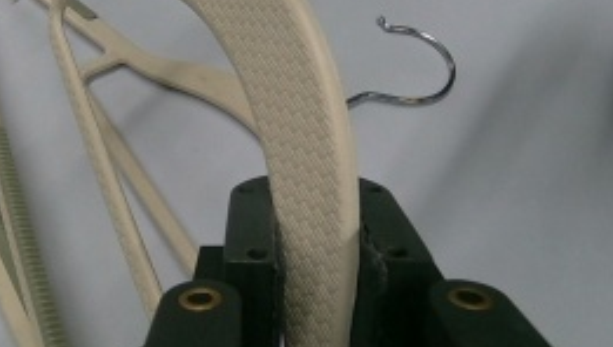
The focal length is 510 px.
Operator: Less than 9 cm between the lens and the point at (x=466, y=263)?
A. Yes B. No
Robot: B.
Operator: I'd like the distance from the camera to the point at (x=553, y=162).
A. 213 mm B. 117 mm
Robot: A.
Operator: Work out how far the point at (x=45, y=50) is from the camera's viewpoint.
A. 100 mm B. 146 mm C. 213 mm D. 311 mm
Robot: C.
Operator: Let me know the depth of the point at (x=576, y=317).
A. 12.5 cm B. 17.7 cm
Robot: B.
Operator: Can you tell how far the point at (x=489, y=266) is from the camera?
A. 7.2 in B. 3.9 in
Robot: A.
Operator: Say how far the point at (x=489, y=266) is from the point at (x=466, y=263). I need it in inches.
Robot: 0.3 in
